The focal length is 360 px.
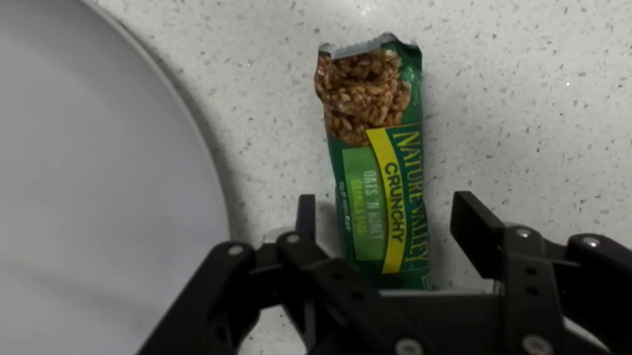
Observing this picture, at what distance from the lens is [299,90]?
0.549 ft

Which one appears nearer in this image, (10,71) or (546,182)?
(10,71)

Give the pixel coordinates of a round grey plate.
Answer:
[114,148]

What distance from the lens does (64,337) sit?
18.6cm

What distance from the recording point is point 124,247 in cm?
17.7

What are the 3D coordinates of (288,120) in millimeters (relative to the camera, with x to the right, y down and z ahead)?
(-15, -25, 170)

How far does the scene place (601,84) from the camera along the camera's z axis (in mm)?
173

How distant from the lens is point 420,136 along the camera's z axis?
15.1cm

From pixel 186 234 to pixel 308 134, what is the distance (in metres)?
0.077

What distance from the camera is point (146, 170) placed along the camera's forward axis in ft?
0.553

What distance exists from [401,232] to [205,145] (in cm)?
9.4

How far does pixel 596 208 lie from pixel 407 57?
131mm

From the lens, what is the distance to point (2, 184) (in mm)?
168

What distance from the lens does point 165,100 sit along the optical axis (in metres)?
0.156

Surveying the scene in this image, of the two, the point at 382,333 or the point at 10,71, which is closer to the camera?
the point at 382,333

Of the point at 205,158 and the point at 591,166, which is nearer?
the point at 205,158

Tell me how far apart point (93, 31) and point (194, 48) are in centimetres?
4.0

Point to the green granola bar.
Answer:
[377,168]

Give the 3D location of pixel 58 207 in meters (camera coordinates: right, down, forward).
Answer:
(-0.124, 0.016, 0.171)
